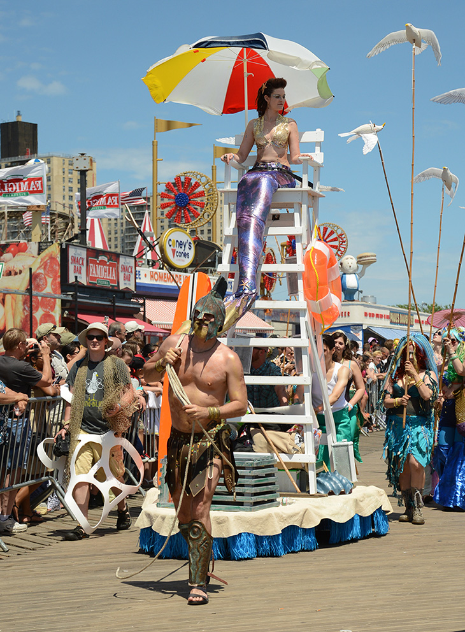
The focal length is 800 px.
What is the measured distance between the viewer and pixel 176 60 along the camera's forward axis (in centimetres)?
795

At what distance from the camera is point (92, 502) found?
9.00 m

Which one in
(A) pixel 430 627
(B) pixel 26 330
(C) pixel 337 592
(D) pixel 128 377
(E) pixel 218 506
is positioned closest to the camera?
(A) pixel 430 627

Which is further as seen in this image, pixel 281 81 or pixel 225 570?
pixel 281 81

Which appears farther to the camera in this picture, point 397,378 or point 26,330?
point 26,330

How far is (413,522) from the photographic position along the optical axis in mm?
7871

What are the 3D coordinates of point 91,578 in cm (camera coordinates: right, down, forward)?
(-98, 182, 557)

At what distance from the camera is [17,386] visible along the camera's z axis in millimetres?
7406

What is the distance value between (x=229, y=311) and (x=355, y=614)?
9.24ft

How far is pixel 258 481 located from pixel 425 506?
348 centimetres

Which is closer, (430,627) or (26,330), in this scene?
(430,627)

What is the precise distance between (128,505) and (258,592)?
159 inches

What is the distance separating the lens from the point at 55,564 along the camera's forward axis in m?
6.11

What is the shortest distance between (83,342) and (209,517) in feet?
10.3

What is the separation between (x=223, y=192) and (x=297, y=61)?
53.5 inches

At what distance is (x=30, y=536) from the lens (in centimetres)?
730

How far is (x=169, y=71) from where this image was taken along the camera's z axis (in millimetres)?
7996

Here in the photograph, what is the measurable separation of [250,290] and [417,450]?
2458 millimetres

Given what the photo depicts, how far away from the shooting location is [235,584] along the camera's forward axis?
5.39 m

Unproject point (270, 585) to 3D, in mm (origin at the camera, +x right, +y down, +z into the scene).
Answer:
(251, 1786, 5328)

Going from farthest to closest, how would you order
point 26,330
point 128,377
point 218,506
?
point 26,330, point 128,377, point 218,506

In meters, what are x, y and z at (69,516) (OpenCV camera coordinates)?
(-1.71, 2.10, 8.44)

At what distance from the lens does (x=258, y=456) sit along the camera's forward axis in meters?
6.61
